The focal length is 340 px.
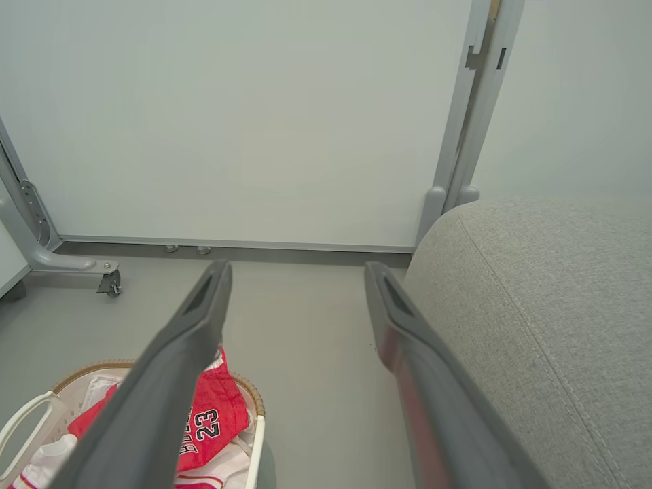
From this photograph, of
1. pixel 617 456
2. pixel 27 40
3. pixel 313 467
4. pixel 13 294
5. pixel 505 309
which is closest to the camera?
pixel 617 456

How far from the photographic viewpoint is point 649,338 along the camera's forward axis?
0.869 feet

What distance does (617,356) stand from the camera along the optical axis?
0.259m

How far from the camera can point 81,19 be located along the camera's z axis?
0.548 metres

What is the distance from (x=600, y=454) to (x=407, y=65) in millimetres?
605

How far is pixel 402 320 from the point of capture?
0.086 m

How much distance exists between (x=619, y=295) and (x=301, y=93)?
1.828 feet

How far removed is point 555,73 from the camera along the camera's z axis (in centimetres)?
63.1

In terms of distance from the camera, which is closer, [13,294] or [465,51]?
[465,51]

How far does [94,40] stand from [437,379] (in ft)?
2.605

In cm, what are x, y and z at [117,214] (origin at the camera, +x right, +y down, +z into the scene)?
(-52.1, -7.6, 77.8)

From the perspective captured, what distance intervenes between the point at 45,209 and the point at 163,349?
38.62 inches

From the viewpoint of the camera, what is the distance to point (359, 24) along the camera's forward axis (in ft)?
1.905

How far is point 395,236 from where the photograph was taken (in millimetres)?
819

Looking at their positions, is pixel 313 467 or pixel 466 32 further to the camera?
pixel 466 32

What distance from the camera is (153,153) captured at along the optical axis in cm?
69.5

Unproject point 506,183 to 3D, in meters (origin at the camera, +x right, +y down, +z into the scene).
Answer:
(0.379, -0.130, 0.750)

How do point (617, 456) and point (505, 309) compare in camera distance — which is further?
point (505, 309)

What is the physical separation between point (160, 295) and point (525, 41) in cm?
89.3

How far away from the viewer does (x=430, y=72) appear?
62.6 centimetres

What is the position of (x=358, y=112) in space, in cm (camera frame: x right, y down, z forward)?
(6.2, -25.7, 66.1)

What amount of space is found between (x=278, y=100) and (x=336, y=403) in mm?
570

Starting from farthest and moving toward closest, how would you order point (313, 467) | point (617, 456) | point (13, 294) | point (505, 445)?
point (13, 294) > point (313, 467) > point (617, 456) > point (505, 445)
